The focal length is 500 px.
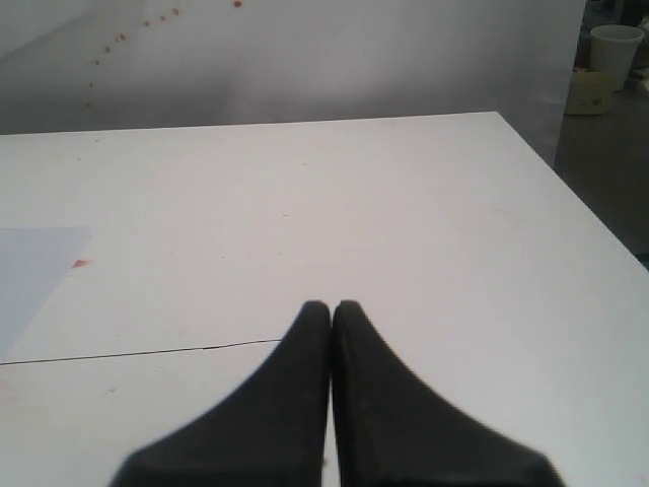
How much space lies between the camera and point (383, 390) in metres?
0.076

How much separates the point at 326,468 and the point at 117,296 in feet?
0.700

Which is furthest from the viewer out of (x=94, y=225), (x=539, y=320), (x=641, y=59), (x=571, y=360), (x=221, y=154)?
(x=641, y=59)

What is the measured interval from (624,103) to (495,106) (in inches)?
76.59

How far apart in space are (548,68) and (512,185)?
271mm

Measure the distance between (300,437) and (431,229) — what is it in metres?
0.410

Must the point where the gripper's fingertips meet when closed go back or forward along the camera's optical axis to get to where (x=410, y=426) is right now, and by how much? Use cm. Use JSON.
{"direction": "back", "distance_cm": 5.6}

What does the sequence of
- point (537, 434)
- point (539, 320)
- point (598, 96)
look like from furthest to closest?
point (598, 96) > point (539, 320) > point (537, 434)

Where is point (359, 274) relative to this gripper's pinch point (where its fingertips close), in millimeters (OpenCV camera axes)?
(28, 10, 287)

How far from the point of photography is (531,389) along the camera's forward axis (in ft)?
1.030

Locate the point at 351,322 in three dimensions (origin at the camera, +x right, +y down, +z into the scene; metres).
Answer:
(0.006, 0.021, 0.103)

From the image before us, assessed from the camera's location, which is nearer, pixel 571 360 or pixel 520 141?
pixel 571 360

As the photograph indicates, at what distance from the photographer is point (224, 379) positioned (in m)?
0.324

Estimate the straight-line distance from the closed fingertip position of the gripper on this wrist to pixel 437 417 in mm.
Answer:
55

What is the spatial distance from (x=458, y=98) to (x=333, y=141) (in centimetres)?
22.2

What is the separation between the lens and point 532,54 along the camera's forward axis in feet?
2.249

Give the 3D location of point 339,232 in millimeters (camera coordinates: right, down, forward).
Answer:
(14, 11, 455)

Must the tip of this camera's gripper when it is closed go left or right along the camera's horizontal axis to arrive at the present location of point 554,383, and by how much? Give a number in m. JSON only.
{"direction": "right", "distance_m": 0.144}

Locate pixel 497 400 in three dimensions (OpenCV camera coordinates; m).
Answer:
(0.106, 0.109, 0.308)

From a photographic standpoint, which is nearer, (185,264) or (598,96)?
(185,264)

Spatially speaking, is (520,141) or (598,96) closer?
(520,141)

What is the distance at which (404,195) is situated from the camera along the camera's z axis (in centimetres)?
50.8

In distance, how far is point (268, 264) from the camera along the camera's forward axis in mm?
420

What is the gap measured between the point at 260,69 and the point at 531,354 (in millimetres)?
513

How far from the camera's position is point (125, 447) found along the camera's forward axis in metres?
0.286

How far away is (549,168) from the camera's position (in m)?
0.550

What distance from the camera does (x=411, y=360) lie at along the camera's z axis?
334 millimetres
